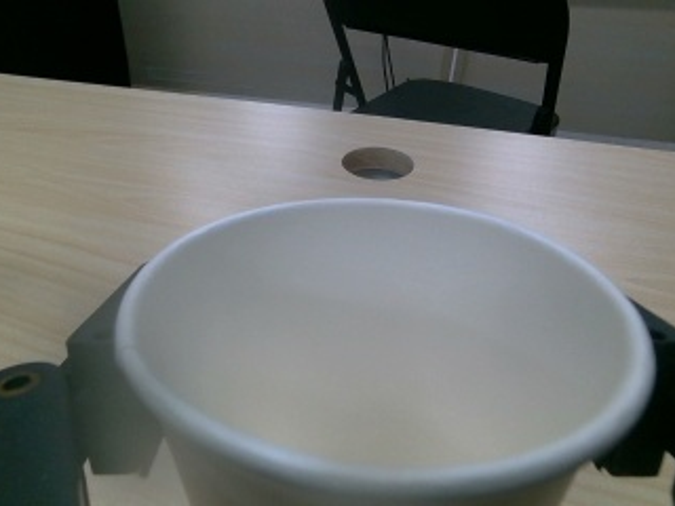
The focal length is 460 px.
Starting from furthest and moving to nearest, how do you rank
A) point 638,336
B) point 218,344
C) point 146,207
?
1. point 146,207
2. point 218,344
3. point 638,336

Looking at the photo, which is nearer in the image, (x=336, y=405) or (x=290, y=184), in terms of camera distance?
(x=336, y=405)

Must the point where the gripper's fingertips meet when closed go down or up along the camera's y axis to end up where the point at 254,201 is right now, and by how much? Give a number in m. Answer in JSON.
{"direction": "up", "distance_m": 0.038}

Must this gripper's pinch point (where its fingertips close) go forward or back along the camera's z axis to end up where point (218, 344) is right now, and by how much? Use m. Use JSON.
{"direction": "back", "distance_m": 0.023}

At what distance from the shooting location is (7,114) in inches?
14.86

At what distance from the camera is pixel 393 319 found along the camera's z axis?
105 millimetres

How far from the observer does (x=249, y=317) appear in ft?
0.31

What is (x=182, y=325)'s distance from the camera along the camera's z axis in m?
0.08

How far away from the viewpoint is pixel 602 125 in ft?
4.22

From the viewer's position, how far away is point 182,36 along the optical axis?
4.862 ft

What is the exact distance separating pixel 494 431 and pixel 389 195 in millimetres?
208

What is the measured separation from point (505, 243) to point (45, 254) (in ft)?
0.76

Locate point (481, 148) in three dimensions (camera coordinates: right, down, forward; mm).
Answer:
(106, -77, 343)

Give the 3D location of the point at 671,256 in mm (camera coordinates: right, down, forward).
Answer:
(174, 2, 246)

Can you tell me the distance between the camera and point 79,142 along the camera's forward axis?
1.104 feet

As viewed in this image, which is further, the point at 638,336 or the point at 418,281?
the point at 418,281

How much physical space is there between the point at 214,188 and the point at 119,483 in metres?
0.19

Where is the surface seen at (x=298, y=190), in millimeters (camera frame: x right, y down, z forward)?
(-25, -39, 288)

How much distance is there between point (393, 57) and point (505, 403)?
1.41m

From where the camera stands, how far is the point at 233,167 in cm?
31.0

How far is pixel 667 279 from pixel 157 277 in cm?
24.6

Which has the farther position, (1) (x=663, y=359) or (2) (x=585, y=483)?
(2) (x=585, y=483)

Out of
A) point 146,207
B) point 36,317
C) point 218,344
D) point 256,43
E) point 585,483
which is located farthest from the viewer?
point 256,43

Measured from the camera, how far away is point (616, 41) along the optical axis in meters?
1.16

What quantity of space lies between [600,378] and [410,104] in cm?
102.7

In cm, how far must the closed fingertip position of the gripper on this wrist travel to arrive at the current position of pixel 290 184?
19.1

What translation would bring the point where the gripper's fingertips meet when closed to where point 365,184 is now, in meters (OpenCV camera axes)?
(0.015, -0.050, 0.183)
